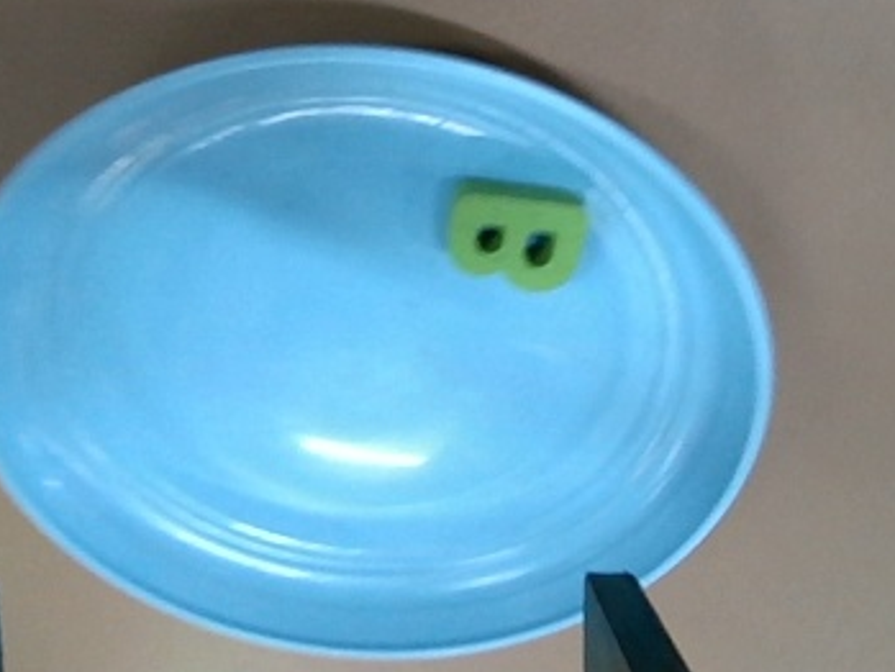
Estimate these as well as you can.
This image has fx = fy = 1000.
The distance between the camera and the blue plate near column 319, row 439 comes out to 27.7 centimeters.
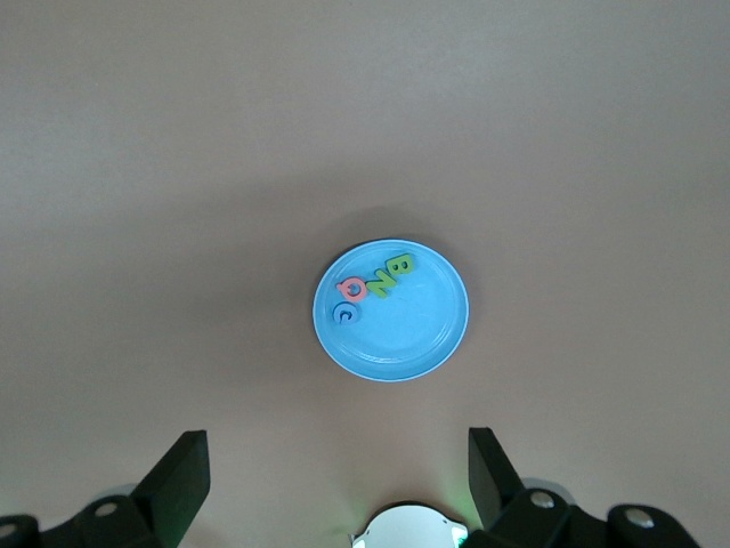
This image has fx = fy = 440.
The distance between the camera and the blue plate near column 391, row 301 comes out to 57.9 centimeters.
